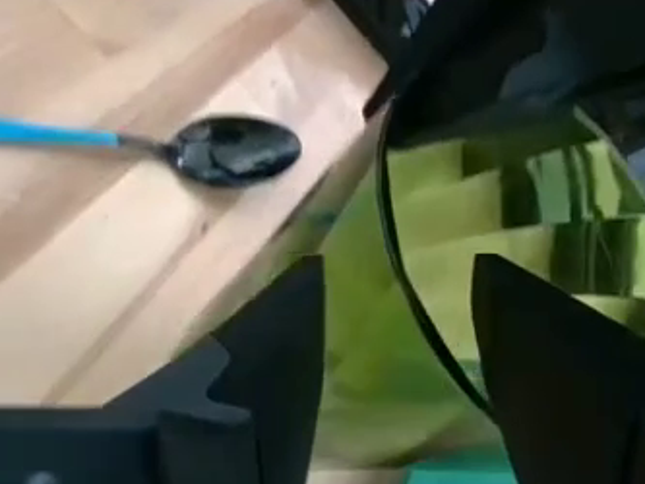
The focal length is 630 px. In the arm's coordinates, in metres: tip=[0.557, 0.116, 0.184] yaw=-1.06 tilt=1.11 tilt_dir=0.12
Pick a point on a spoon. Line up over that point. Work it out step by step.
Spoon: pixel (231, 150)
Spot straight below the gripper: (396, 278)
Error right in the image ~ 0.036 m (as if seen from straight overhead; perspective puts the point's pixel left of the landing spot)
Error up in the image ~ 0.134 m
Image right, in the arm's axes = (cos(yaw), sin(yaw)) = (cos(-1.06), sin(-1.06)) = (0.489, -0.872)
Image up, in the arm's axes = (-sin(yaw), cos(yaw)) = (0.872, 0.489)
Move = error right * image right + error up * image up = 0.036 * (0.489, -0.872) + 0.134 * (0.872, 0.489) = (0.134, 0.034) m
New position = tip + move = (0.557, 0.116) + (0.134, 0.034) = (0.691, 0.150) m
Length of the move = sqrt(0.134**2 + 0.034**2) = 0.138 m
Already lined up (within 0.02 m)? 0.138 >= 0.02, so no
